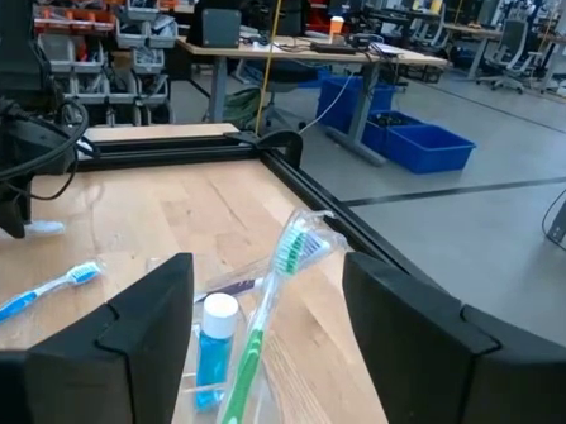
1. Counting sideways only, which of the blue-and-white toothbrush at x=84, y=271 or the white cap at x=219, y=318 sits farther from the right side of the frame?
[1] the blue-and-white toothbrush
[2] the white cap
1
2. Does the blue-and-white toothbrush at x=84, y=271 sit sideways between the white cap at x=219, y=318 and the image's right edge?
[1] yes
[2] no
2
